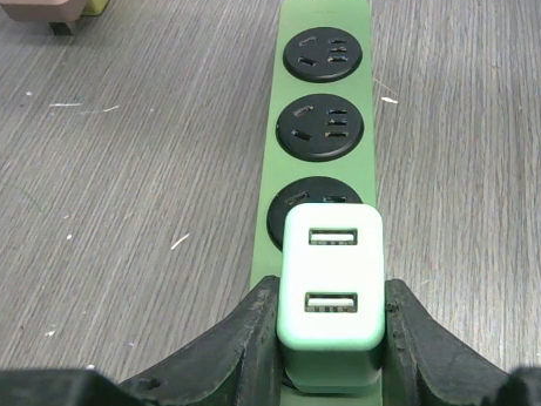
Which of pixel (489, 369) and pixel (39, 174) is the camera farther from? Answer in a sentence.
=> Of pixel (489, 369) and pixel (39, 174), the one sitting further away is pixel (39, 174).
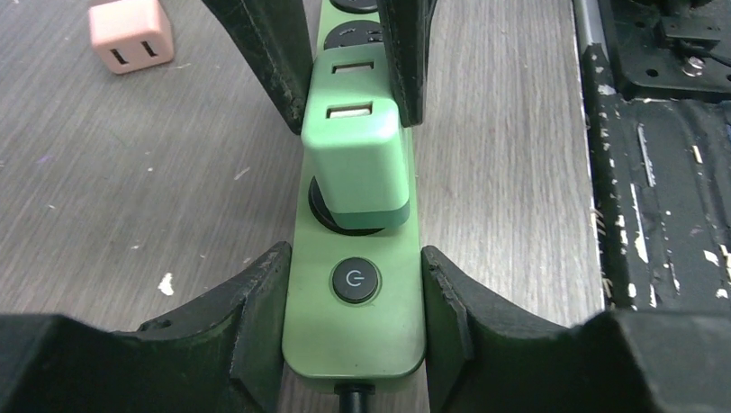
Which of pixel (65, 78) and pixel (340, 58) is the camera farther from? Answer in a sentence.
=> Of pixel (65, 78) and pixel (340, 58), the one sitting further away is pixel (65, 78).
